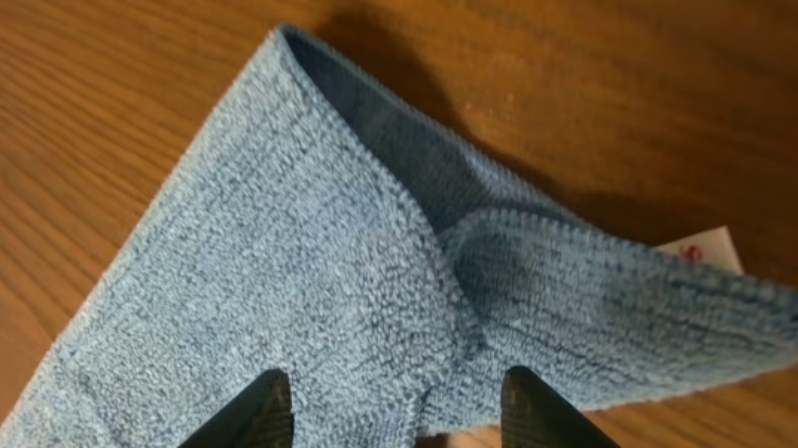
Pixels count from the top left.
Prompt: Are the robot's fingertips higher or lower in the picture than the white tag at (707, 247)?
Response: lower

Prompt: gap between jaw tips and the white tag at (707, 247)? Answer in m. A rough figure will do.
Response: 0.09 metres

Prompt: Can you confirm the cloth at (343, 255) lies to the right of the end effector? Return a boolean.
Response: false

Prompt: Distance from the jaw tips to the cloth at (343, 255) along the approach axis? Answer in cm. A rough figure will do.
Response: 5 centimetres

